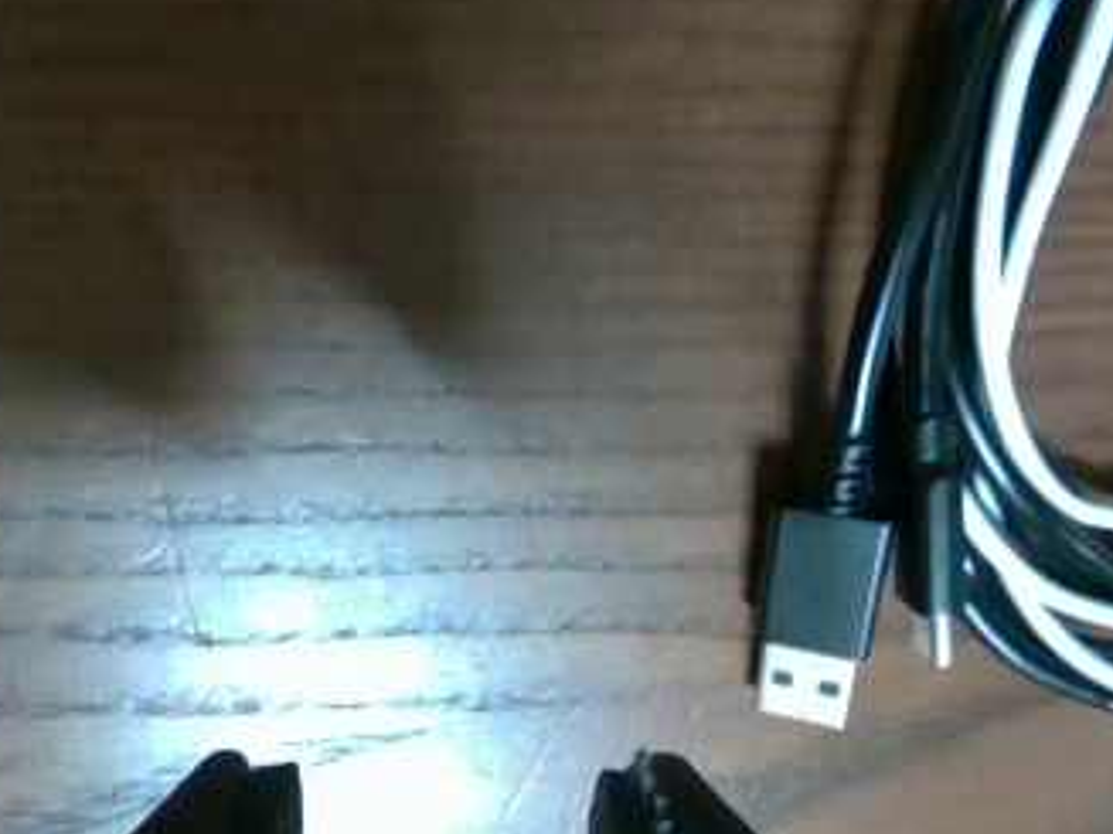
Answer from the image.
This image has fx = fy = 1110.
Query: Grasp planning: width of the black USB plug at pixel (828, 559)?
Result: 1.4 centimeters
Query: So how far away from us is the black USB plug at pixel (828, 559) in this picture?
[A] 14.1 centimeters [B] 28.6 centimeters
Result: A
